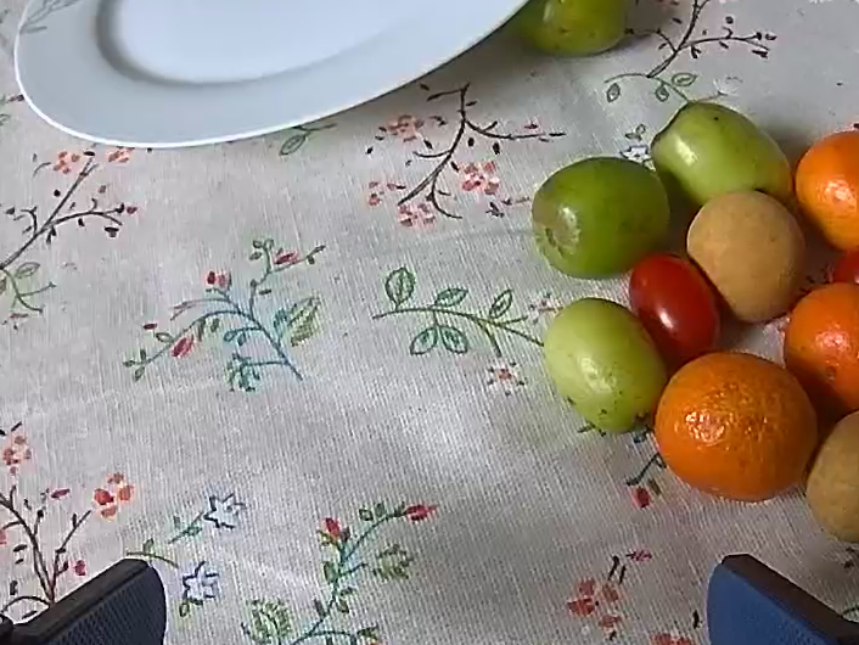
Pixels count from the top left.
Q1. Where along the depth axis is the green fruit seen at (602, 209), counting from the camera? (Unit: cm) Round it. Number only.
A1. 21

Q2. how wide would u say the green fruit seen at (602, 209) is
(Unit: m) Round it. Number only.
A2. 0.03

